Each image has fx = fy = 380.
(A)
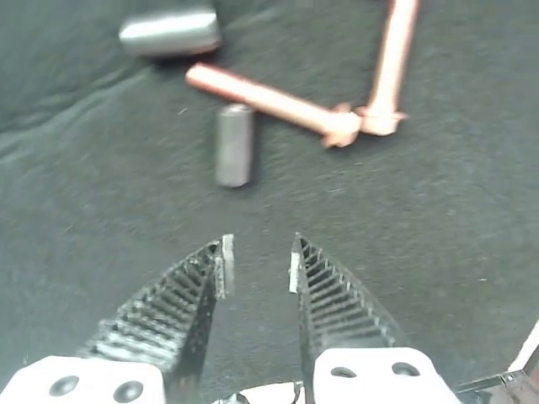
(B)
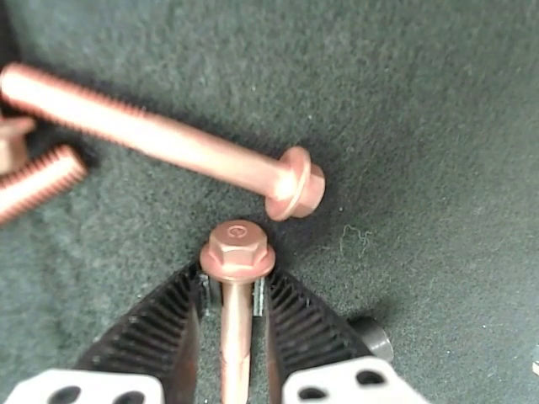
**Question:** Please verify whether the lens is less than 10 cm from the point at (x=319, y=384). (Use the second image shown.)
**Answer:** yes

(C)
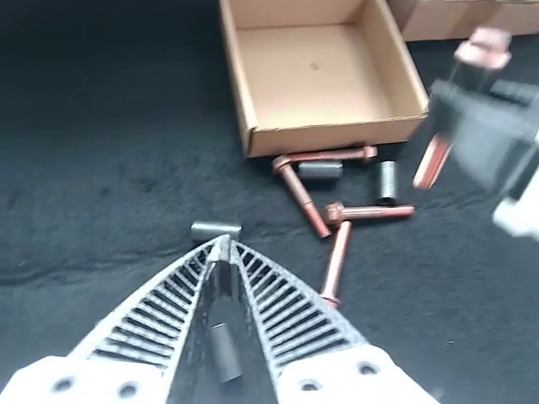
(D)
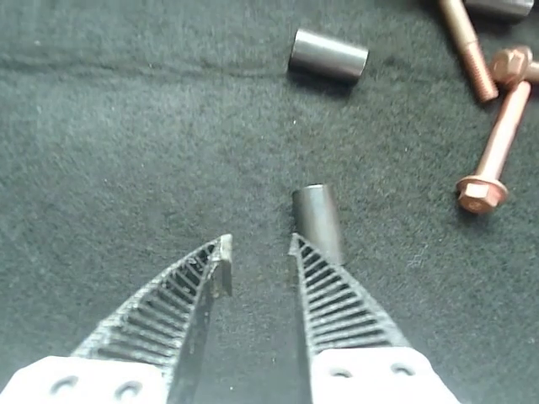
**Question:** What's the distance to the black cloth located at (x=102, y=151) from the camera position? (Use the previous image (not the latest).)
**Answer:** The camera is 27.2 cm from the black cloth located at (x=102, y=151).

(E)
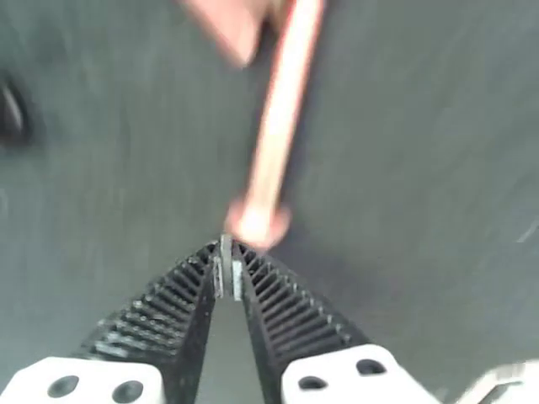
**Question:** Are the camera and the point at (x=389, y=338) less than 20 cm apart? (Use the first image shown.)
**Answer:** yes

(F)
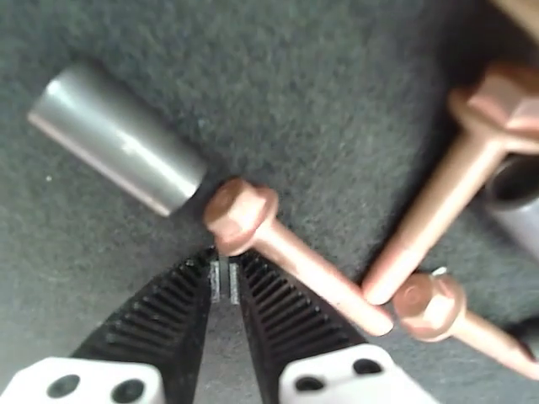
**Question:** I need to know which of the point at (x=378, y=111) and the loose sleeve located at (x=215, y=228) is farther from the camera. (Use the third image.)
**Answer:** The point at (x=378, y=111) is further away.

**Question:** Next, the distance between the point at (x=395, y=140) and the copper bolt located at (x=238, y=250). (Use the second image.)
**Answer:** Straight line: 7.2 cm.

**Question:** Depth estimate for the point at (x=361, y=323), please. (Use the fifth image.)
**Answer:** Looks like 15.8 cm.

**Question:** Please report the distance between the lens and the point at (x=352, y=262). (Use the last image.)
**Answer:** About 12.7 cm.

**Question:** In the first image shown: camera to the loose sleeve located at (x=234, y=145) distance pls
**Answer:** Estimated at 16.8 cm.

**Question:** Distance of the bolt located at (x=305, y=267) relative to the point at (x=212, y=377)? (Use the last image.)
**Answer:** Straight line: 7.8 cm.

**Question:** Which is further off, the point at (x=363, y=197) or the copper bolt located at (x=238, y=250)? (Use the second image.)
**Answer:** It would be the point at (x=363, y=197).

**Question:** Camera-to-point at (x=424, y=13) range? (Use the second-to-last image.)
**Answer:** The camera is 8.3 cm from the point at (x=424, y=13).

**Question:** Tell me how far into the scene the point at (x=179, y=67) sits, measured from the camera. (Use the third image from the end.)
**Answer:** 17.6 cm or so.

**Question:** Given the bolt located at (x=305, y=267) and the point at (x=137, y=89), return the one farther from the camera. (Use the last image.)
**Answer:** The bolt located at (x=305, y=267), by depth.

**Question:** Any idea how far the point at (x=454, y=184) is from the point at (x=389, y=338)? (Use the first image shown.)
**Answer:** 11.6 cm or so.

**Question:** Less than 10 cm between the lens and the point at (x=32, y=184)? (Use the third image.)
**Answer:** no

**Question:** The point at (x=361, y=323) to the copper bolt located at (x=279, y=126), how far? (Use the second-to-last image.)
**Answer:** ~9.8 cm

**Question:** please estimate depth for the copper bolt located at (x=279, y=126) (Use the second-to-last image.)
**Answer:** The depth is 10.0 cm.

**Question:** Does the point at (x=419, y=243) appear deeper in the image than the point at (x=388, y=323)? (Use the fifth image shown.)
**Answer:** no

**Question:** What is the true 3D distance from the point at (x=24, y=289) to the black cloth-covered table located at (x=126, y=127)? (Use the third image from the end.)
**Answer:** About 7.6 cm, straight-line.

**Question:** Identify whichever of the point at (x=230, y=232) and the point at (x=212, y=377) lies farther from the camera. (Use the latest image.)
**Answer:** I think the point at (x=212, y=377).

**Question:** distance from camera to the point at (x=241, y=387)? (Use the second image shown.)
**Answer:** 15.4 cm or so.

